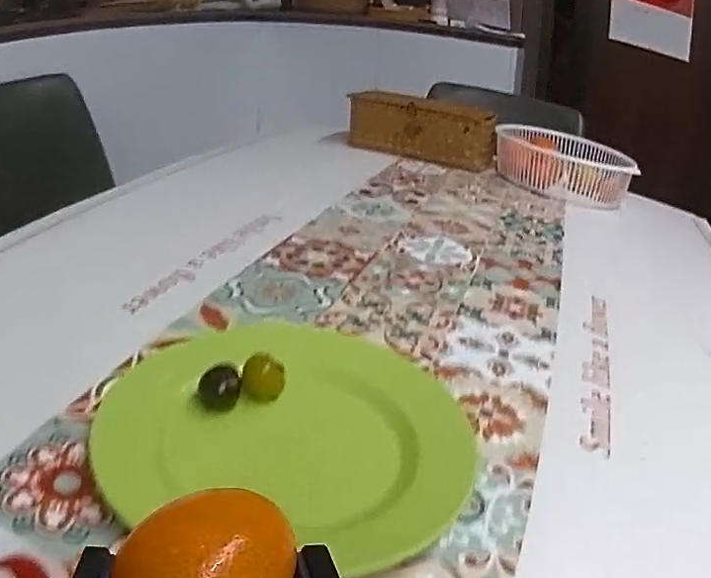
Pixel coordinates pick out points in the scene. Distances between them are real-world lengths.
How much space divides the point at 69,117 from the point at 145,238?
725mm

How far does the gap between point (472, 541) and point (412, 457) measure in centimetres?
6.2

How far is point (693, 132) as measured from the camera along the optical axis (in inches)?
82.77

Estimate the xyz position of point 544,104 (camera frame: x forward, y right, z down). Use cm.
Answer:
(130.5, 44.2, -42.3)

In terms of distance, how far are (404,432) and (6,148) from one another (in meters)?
1.033

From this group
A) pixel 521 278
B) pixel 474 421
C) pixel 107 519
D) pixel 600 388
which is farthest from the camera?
pixel 521 278

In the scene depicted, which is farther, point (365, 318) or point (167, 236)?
point (167, 236)

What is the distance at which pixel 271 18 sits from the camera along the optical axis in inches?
79.51

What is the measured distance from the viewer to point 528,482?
1.148 ft

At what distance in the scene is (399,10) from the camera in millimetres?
1995

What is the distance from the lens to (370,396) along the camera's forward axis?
1.288 feet

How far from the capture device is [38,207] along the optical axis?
108.9cm

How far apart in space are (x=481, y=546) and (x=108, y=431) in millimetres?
217

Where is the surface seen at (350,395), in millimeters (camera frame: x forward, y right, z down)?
(397, -3, 69)

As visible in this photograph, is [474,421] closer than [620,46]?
Yes

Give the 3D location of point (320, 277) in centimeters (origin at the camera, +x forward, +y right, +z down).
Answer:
(57.6, -3.2, -1.1)

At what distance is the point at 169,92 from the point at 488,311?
1.375 m

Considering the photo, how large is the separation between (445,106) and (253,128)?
1.200 m

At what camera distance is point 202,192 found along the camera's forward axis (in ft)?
2.627

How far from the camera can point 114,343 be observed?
437 mm

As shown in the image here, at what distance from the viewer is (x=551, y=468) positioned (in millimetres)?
365

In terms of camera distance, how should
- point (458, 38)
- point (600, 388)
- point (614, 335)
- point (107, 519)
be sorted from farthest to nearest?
point (458, 38), point (614, 335), point (600, 388), point (107, 519)

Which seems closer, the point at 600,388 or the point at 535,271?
the point at 600,388
